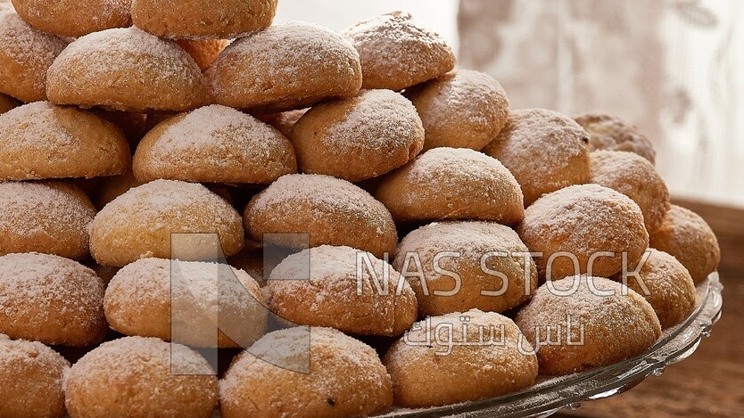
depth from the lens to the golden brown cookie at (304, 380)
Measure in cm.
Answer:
Roughly 64.2 cm.
